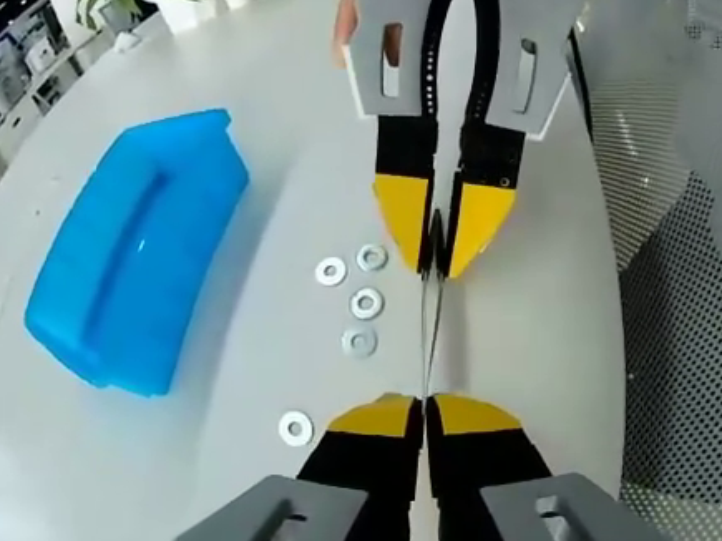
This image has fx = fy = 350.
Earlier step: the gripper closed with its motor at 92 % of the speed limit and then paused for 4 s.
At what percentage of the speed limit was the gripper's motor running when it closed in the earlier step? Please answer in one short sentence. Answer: The motor was running at 92 % of the speed limit.
how far is it the tweezers at column 427, row 326 to the spot at pixel column 309, row 156
Answer in inches. Format: JSON Answer: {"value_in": 5.4}
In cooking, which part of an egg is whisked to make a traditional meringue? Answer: The egg white
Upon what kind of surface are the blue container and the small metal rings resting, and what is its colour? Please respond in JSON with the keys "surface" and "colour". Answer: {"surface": "table", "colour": "white"}
How far is the spot at pixel column 417, row 190 from me, looking through this camera? Answer in inches. Format: JSON Answer: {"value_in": 4.8}
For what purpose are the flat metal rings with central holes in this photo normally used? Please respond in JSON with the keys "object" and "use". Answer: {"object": "washer", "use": "spreading the load of a bolt, screw or nut"}
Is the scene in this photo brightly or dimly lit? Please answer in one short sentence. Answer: The scene is brightly lit.
Estimate the camera's range to the tweezers at column 427, row 326. Answer in inches. Format: JSON Answer: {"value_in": 6.0}
What distance separates the washers at column 365, row 302 from the camera? Answer in inches. Format: JSON Answer: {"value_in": 6.5}
